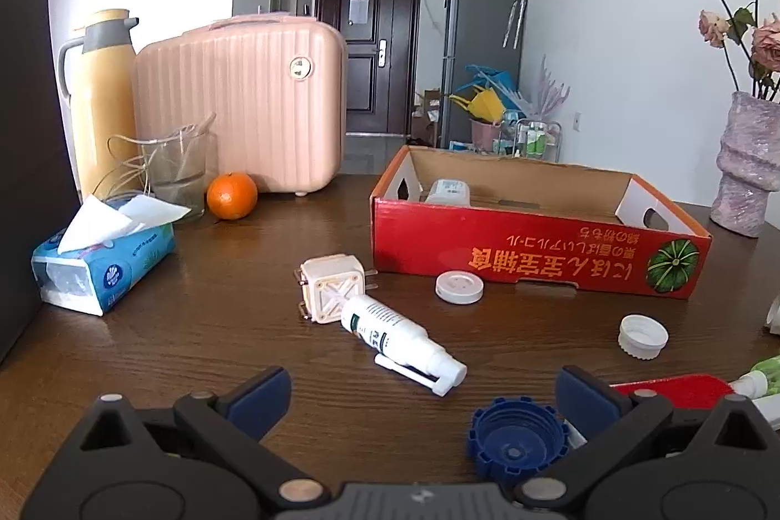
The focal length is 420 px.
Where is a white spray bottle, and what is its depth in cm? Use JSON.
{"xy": [400, 341], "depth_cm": 25.8}
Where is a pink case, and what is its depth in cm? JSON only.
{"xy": [244, 103], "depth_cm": 46.3}
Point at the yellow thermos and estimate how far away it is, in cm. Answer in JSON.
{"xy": [100, 92], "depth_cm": 43.2}
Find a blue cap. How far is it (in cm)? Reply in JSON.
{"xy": [514, 444], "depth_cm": 20.6}
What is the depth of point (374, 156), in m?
3.851
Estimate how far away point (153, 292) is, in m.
0.319
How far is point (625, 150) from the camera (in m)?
1.391
